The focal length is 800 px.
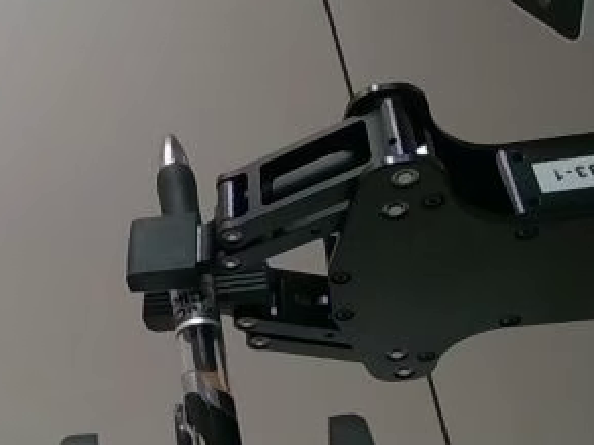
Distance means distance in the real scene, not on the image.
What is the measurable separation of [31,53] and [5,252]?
0.105 meters

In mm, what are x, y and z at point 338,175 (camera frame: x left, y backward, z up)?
(-9, -184, 11)

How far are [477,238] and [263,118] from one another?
0.311 m

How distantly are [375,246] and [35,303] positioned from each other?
0.236 meters

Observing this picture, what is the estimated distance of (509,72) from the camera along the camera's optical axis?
0.684 m

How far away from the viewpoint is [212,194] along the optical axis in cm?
46.1

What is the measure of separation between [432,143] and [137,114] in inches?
10.96

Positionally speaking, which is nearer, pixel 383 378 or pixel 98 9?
pixel 383 378

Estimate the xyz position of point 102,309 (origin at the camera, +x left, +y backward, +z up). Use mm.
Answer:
(99, -401, -45)

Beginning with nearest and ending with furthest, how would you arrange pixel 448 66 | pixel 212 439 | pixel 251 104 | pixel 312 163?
pixel 212 439 → pixel 312 163 → pixel 251 104 → pixel 448 66

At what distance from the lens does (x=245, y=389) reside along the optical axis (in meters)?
0.453

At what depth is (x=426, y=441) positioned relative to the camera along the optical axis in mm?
543

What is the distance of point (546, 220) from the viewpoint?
0.650 ft

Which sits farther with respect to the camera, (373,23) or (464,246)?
(373,23)

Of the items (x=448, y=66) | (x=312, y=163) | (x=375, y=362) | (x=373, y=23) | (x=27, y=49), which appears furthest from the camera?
(x=448, y=66)

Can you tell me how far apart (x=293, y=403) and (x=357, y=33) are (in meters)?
0.258

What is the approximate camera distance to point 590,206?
20.1 cm

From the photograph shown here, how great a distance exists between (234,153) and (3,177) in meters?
0.147

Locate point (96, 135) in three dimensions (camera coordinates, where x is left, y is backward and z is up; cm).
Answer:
(10.6, -41.4, 4.6)

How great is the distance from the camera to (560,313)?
0.227 metres

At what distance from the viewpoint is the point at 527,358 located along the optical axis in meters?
0.631

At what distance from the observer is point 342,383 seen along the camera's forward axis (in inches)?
19.80
